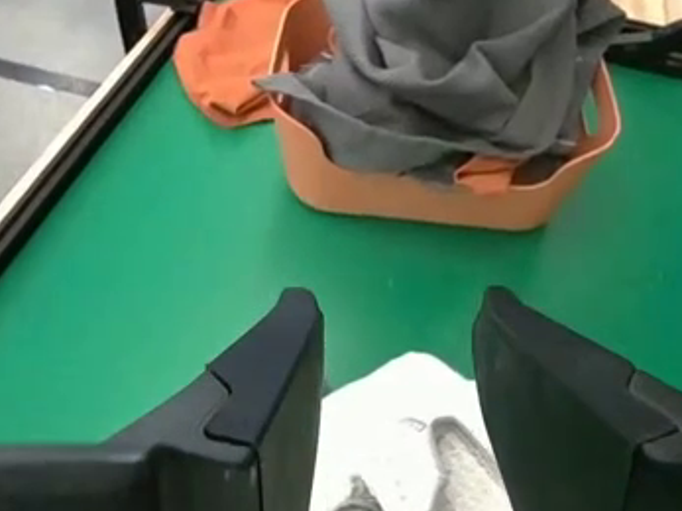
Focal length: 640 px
Q: lateral offset of the dark grey towel near (454, 79) from the end effector's fingertips. Tell me briefly.
A: 73 millimeters right, roughly.
Q: How far is the white towel near (411, 500) from the end of the gripper fingers? Answer in a sentence.
A: The gap is 219 millimeters.
Q: find the forward offset of the orange basket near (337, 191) from the fingertips along the gripper's axis
Tell me briefly.
A: Something like 429 millimeters.
Q: gripper pushed 200 millimeters where it points... still short of the dark grey towel near (454, 79)?
A: Yep.
Q: Give the horizontal offset in the image from the fingertips to the orange basket. Tell me briefly.
A: Maybe 11 millimeters left.
